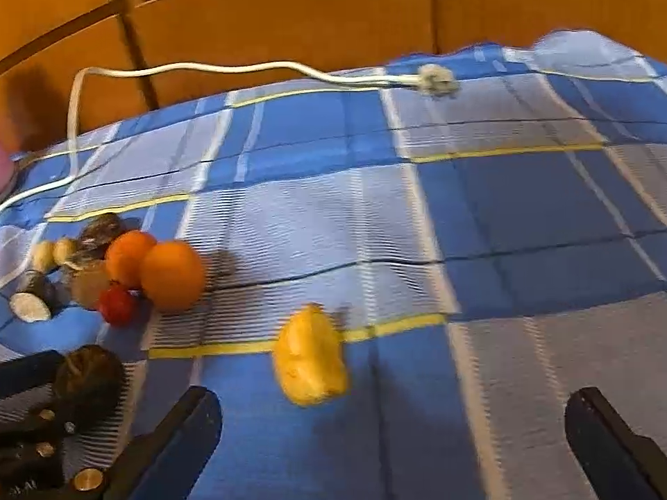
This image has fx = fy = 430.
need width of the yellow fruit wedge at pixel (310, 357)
I'd put it at 3.3 centimetres.
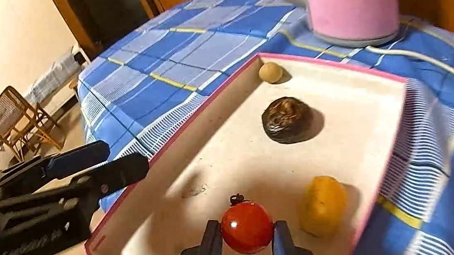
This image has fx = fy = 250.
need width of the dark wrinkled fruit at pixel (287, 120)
I'd put it at 4.9 centimetres.
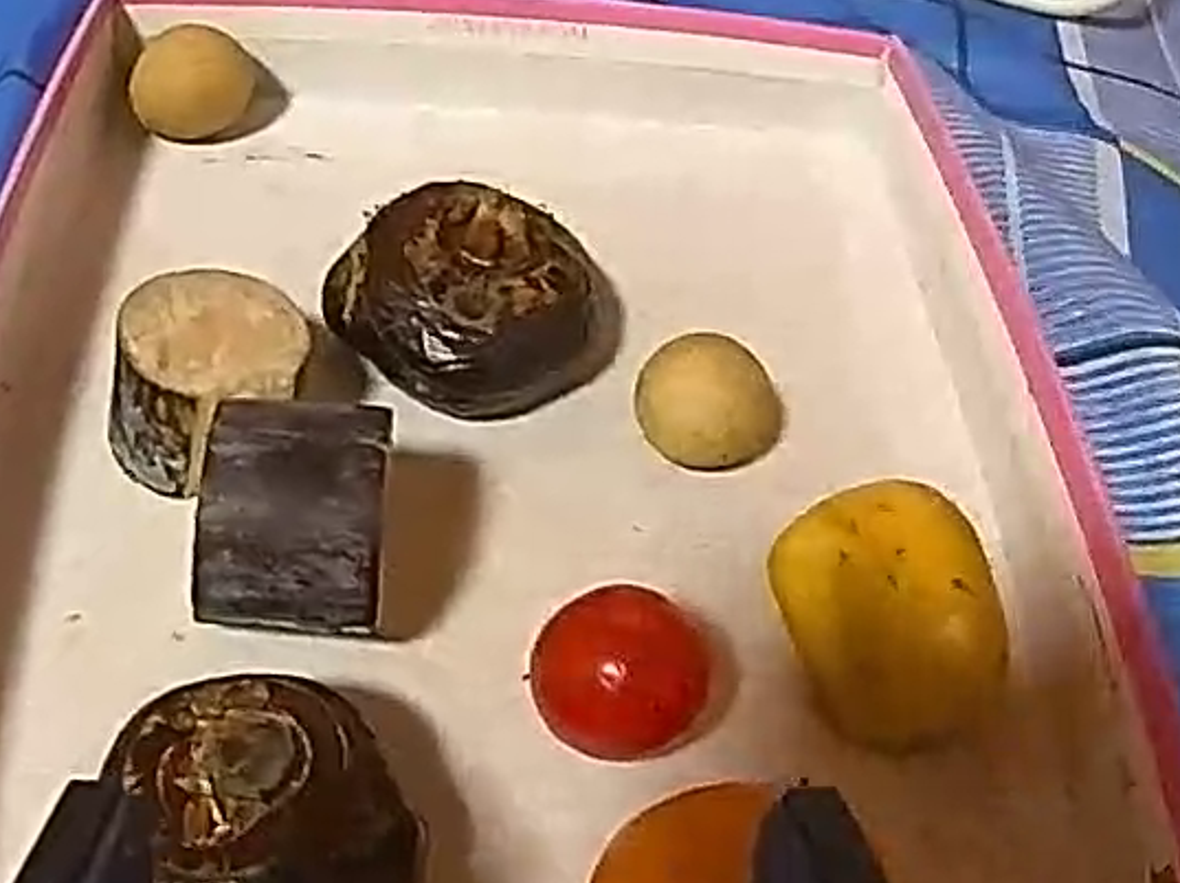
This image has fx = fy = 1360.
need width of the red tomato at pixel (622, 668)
I'd put it at 2.9 centimetres.
